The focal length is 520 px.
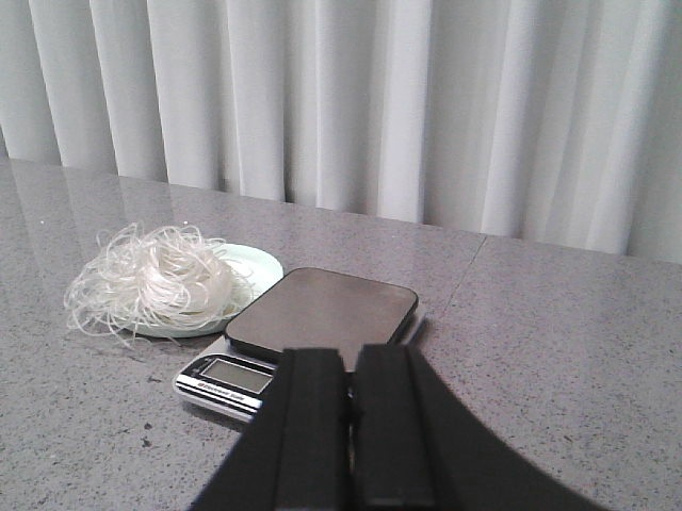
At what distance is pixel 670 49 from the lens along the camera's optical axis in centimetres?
59.5

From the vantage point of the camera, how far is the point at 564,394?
427 mm

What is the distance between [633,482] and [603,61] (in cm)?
48.2

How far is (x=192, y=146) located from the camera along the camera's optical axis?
2.987 ft

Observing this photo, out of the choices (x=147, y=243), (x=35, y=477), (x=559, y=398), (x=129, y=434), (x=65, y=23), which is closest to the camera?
(x=35, y=477)

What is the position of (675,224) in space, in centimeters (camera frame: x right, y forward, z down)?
(42.2, 66.3, -2.4)

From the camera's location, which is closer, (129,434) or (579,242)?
(129,434)

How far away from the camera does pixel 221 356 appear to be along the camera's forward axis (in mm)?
434

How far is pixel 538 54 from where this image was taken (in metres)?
0.647

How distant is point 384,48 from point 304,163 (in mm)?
218

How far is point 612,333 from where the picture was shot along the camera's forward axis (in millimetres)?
508

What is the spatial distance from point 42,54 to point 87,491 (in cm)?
88.6

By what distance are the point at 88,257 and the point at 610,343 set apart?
581mm

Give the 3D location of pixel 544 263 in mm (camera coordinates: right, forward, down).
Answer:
(253, 647, 25)

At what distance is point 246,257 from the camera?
623 millimetres

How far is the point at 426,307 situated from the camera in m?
0.550

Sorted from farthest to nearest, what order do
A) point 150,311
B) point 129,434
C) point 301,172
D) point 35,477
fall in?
point 301,172 → point 150,311 → point 129,434 → point 35,477

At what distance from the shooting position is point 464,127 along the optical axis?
736mm

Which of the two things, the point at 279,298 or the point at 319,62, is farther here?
the point at 319,62

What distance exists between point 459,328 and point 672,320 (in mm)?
215

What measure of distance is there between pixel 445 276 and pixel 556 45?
31.7 centimetres

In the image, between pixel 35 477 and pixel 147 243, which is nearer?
pixel 35 477

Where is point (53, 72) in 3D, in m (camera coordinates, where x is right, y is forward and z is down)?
(-0.525, 0.979, -0.315)
